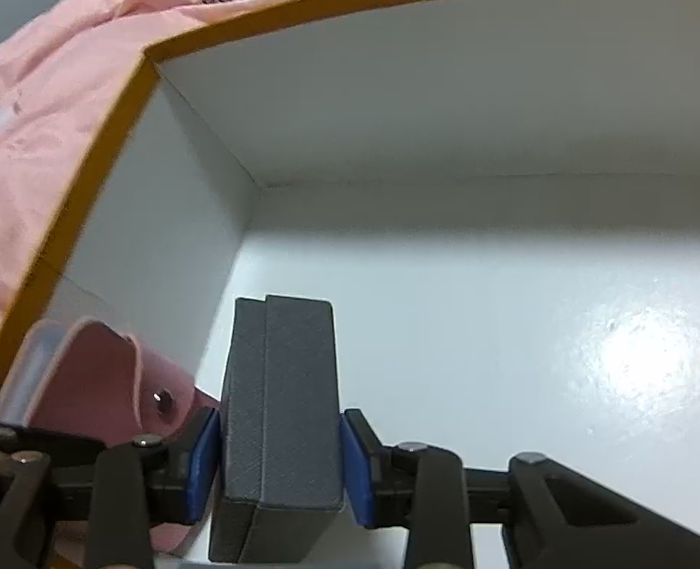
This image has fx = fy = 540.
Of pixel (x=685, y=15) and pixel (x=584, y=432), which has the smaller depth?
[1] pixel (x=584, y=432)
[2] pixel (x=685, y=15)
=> [2] pixel (x=685, y=15)
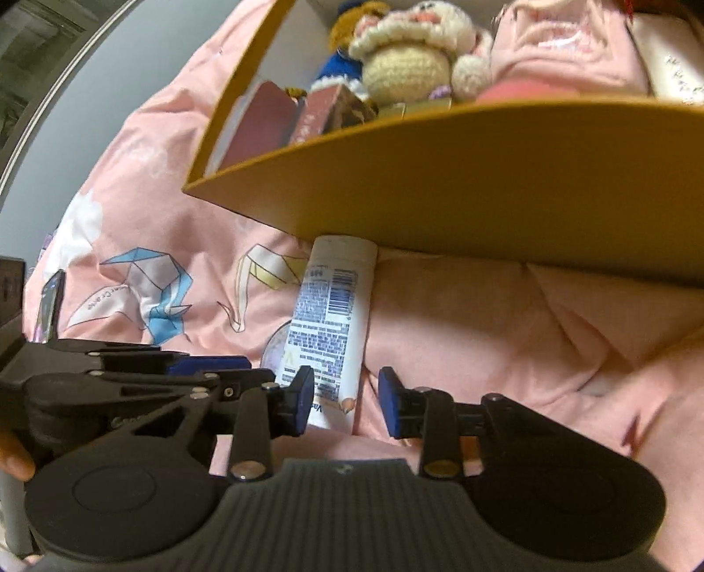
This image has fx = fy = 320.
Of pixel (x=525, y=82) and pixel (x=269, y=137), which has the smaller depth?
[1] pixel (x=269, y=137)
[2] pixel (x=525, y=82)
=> [2] pixel (x=525, y=82)
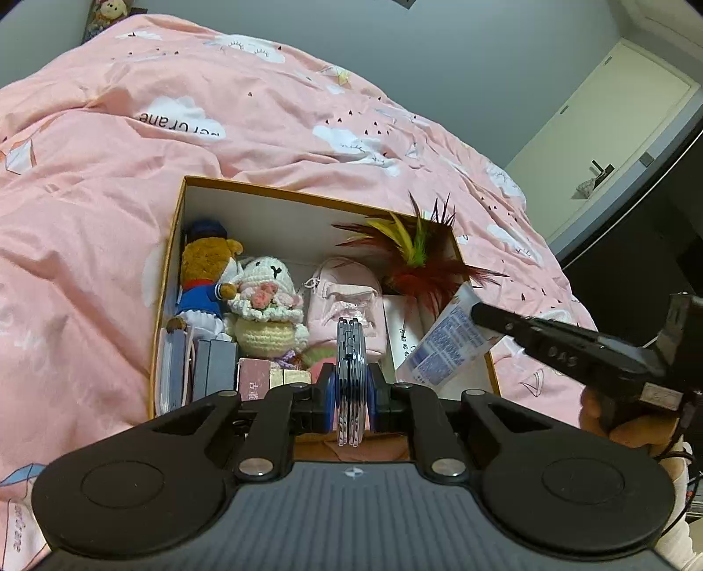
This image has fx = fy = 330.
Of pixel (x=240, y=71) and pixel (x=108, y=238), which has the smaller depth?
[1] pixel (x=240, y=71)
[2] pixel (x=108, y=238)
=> [2] pixel (x=108, y=238)
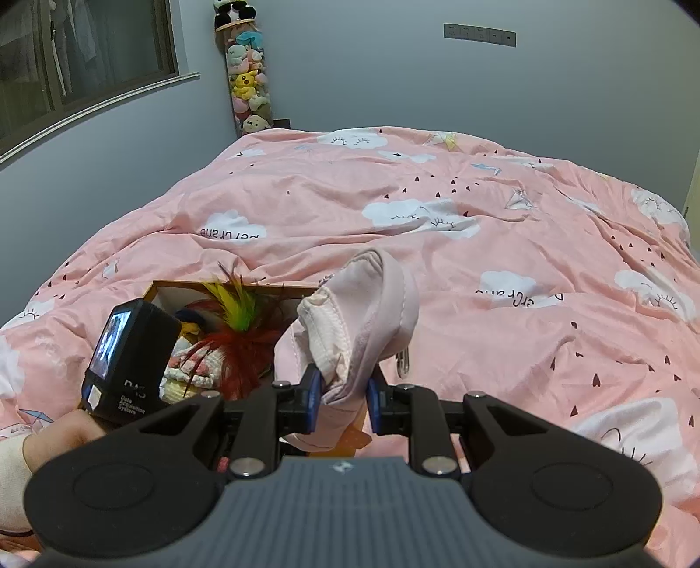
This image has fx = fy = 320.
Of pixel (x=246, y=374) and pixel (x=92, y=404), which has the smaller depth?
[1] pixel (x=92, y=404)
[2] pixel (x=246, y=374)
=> [1] pixel (x=92, y=404)
